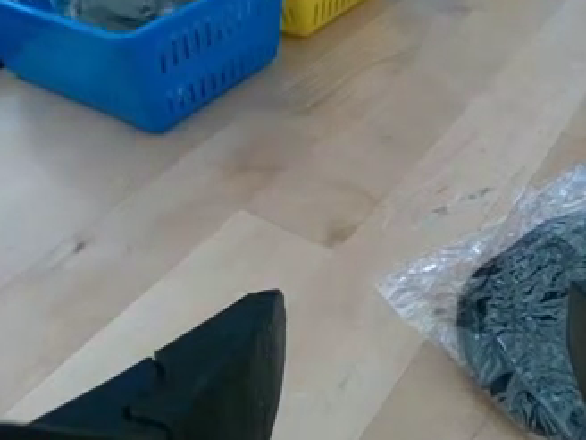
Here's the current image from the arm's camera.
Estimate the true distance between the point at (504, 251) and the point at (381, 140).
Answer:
0.086 m
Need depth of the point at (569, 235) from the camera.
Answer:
0.195 m
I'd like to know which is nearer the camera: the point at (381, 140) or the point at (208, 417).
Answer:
the point at (208, 417)
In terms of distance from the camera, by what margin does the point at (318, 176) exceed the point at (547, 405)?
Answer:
0.093 m
